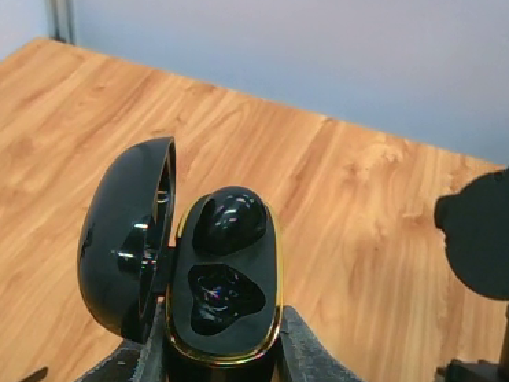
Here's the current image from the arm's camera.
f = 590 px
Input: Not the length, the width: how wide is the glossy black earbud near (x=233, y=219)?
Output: About 15 millimetres, judging by the image.
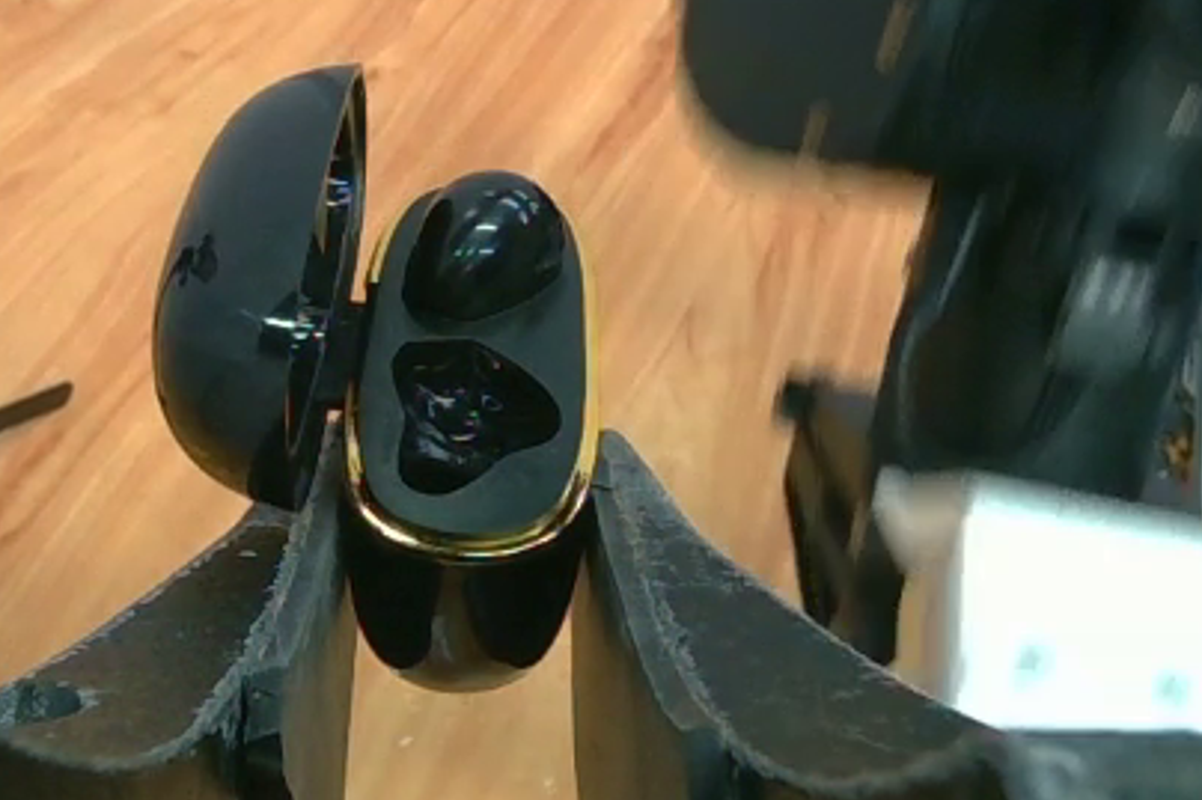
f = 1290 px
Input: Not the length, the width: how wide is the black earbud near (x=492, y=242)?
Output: About 15 millimetres, judging by the image.
